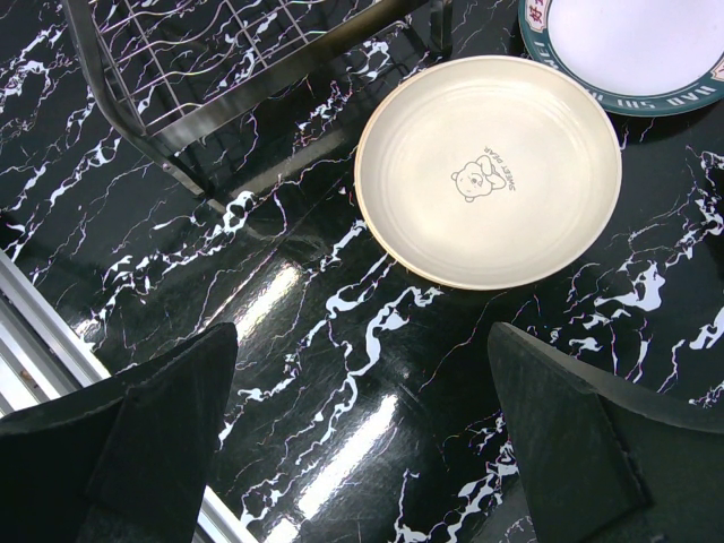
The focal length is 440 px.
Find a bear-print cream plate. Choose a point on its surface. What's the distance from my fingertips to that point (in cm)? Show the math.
Where the fingertips would meet: at (361, 334), depth ≈ 14.9 cm
Bear-print cream plate: at (489, 161), depth ≈ 36.6 cm
Ahead = object depth - fingertip depth = 36.6 - 14.9 = 21.7 cm
Right of the fingertips ≈ 10.4 cm
Down from the fingertips ≈ -11.5 cm
Straight-line distance = √(ahead² + right² + down²) = √(21.7² + 10.4² + (-11.5)²) = 26.7 cm
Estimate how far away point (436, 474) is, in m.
0.34
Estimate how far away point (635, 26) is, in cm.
38.2
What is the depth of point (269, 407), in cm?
36.3
